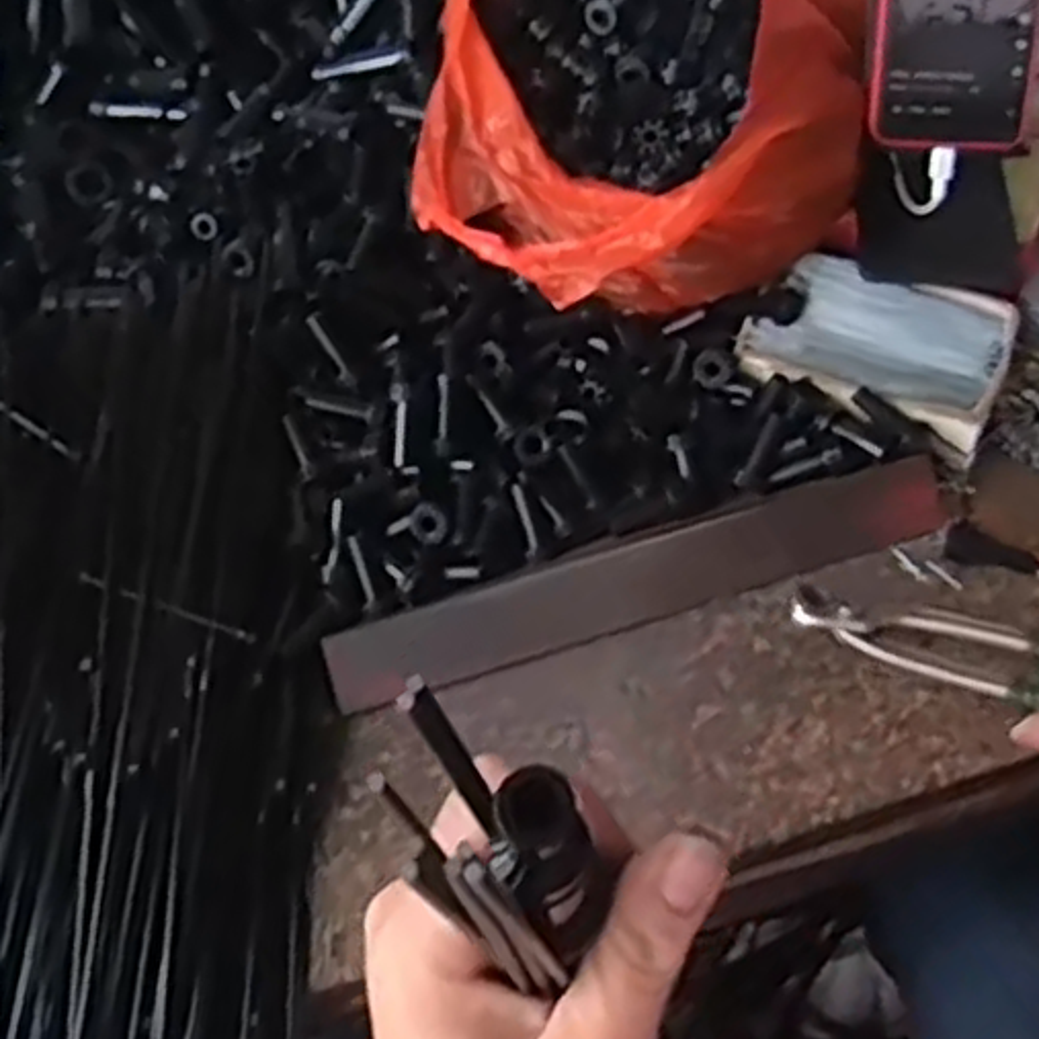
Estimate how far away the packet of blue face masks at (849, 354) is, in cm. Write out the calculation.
Endpoints: (746, 319), (987, 421)
Real size: about 13.1 cm
Size in pixels = sqrt((987 - 746)^2 + (421 - 319)^2) = 262 px
Focal length: about 1210 px
Depth = focal length * real size / size in pixels = 1210 * 13.1 / 262 = 60.5 cm
